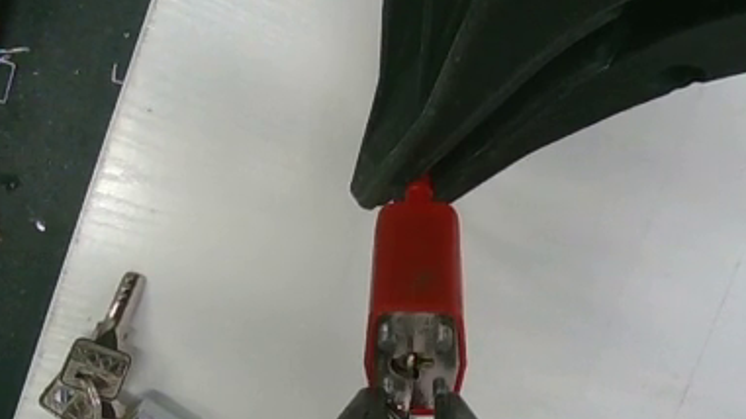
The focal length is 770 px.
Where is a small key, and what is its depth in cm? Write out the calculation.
Location: (98, 361)
Opposite edges: (89, 383), (136, 273)
Apparent size = √((136 − 89)² + (383 − 273)²) = 120 px
Actual size ≈ 3.7 cm
Distance from the camera = focal length × actual size / apparent size = 770 × 3.7 / 120 = 23.7 cm
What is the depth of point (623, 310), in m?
0.299
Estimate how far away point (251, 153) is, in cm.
24.7
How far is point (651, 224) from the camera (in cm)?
29.5
